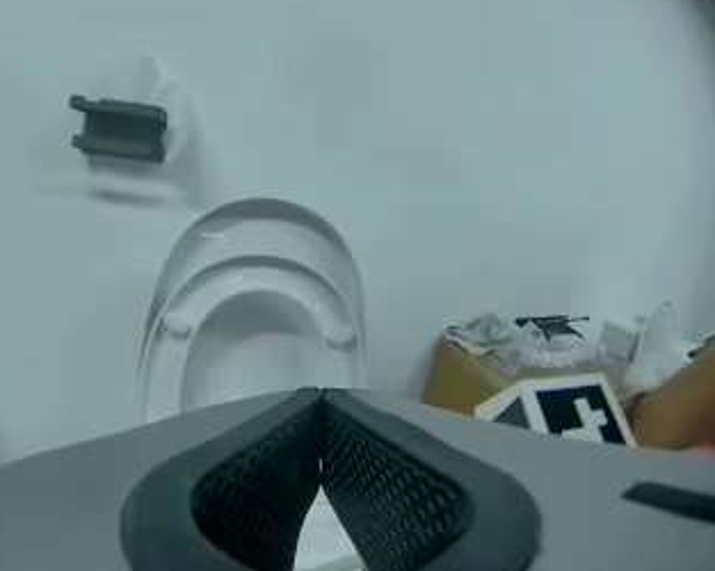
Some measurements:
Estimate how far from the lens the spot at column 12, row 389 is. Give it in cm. 62.2 centimeters.
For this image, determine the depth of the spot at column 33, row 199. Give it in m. 0.515 meters.
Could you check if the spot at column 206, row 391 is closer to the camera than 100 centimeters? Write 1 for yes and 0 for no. 1
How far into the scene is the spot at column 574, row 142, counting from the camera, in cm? 94.0 centimeters.
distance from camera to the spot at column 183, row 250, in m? 0.484 meters.
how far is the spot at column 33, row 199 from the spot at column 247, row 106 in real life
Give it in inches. 19.9 inches.
